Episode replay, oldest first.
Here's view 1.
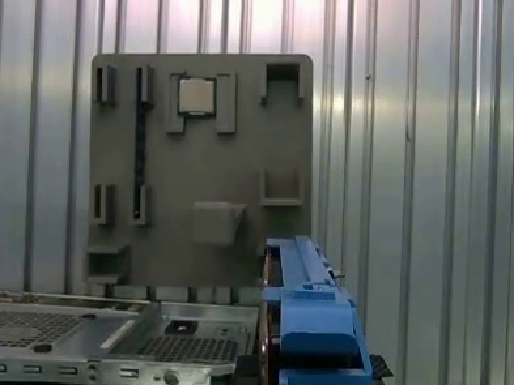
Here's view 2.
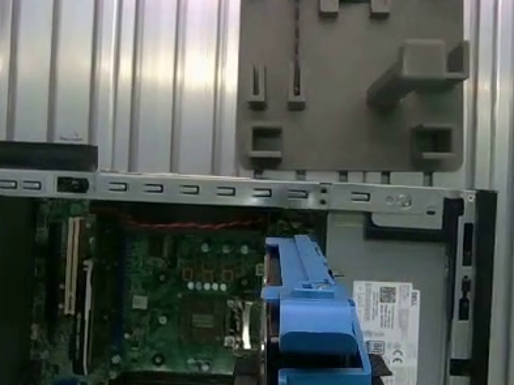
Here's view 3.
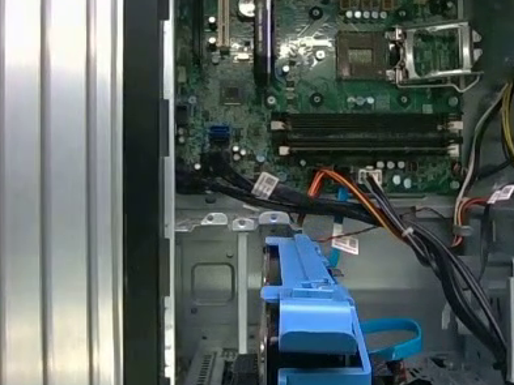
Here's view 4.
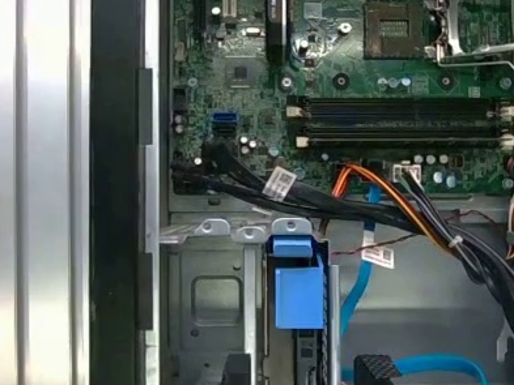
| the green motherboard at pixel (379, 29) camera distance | 14.3 inches |
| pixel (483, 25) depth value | 14.3 inches |
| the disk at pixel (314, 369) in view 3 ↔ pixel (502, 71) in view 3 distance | 13.7 inches |
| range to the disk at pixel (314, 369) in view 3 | 4.8 inches |
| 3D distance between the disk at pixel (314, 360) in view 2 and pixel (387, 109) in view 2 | 15.2 inches |
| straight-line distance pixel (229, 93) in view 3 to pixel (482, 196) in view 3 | 9.4 inches |
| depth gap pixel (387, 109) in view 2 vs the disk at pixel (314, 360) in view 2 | 13.9 inches |
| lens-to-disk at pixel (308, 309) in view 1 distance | 5.0 inches |
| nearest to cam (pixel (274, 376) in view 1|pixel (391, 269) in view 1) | Pixel (274, 376) in view 1 |
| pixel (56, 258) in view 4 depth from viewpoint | 15.2 inches |
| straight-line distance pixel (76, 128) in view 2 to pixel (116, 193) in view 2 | 8.2 inches |
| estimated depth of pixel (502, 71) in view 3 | 15.4 inches |
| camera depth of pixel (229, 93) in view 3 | 17.2 inches |
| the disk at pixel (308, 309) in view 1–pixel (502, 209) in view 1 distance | 16.4 inches |
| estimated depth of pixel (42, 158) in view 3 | 18.0 inches |
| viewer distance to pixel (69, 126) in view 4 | 15.2 inches |
